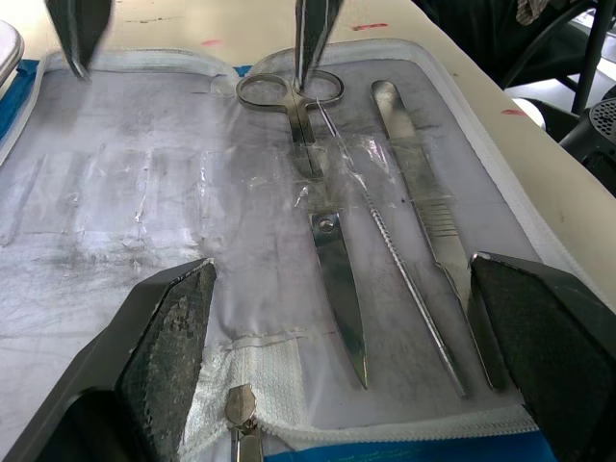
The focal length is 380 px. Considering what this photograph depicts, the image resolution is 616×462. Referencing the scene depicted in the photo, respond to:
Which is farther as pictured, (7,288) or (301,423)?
(7,288)

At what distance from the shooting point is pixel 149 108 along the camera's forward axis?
0.537ft

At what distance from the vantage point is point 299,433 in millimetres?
82

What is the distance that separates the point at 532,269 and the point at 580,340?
0.02 m

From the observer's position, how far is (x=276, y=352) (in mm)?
95

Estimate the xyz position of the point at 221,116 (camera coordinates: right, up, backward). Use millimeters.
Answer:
(-38, 48, -162)

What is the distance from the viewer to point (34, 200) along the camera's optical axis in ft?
0.43

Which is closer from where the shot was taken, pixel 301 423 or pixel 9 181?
pixel 301 423

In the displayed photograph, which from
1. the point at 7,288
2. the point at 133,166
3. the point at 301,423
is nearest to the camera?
the point at 301,423

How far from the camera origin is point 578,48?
2.647 feet

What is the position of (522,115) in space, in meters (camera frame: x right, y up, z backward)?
(0.092, 0.049, -0.161)

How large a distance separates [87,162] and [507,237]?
0.496ft

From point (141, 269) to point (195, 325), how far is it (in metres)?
0.04

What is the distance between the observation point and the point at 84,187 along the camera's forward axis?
0.14 m

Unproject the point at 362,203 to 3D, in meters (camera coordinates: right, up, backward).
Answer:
(0.018, 0.008, -0.125)

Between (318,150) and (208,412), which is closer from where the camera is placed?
(208,412)

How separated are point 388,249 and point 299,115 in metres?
0.07

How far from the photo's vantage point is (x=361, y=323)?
0.10m

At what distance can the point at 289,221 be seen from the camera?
0.406 ft

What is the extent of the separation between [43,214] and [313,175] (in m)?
0.09

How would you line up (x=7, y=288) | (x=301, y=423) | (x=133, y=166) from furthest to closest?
(x=133, y=166), (x=7, y=288), (x=301, y=423)

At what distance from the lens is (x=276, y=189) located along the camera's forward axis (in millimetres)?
133
